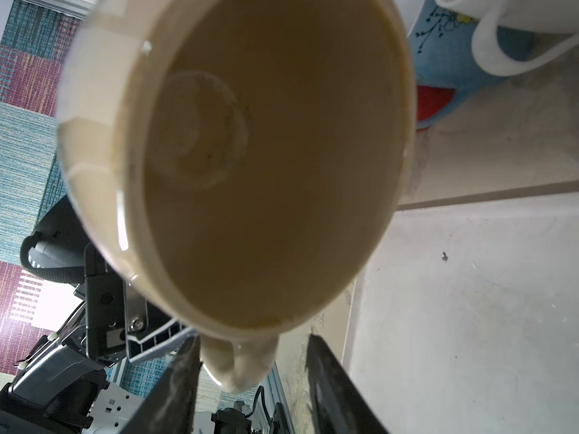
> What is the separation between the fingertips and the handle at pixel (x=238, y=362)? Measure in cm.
about 0.6 cm
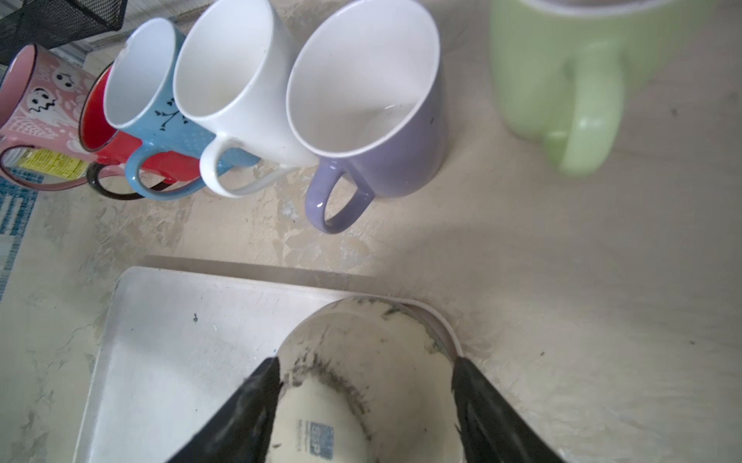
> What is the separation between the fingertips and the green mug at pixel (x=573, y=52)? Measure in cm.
about 13.5 cm
